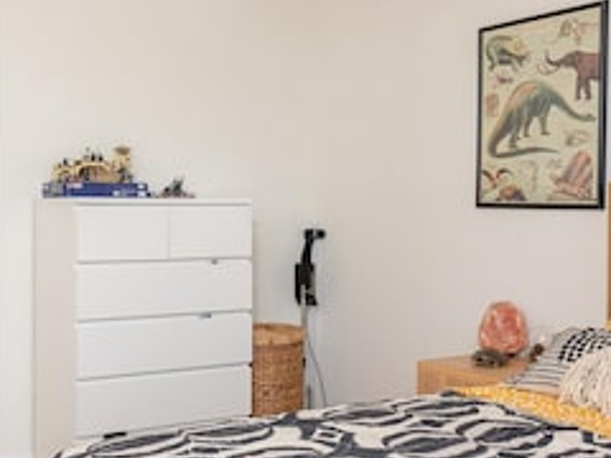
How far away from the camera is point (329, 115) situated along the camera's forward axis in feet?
13.8

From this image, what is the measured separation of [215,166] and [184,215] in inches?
24.3

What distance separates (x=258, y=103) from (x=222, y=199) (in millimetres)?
718

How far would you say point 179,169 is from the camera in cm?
385

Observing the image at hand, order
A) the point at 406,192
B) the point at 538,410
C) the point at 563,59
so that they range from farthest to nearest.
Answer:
the point at 406,192
the point at 563,59
the point at 538,410

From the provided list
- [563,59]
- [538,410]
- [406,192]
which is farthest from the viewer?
[406,192]

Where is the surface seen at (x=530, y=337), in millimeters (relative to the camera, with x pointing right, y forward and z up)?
(807, 3272, -402)

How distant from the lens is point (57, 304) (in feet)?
10.6

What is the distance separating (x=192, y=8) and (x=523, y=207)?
1.78m

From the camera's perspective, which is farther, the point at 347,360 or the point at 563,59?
the point at 347,360

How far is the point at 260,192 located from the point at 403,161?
0.75 m

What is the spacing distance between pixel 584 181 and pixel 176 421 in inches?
71.8

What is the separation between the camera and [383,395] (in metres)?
3.93

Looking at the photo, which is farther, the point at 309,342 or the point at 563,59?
the point at 309,342

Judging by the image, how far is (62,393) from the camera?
3195 mm

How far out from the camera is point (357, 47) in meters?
4.04

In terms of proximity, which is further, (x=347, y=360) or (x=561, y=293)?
(x=347, y=360)

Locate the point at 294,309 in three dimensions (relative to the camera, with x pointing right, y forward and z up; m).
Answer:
(-0.08, 4.28, -0.42)

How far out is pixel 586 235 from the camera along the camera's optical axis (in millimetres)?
3131

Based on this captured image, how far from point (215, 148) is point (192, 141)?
134 millimetres

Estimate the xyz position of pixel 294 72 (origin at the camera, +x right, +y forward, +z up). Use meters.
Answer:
(-0.08, 4.27, 0.82)

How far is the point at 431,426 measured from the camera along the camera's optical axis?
6.82 ft

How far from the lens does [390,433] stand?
1.98 meters
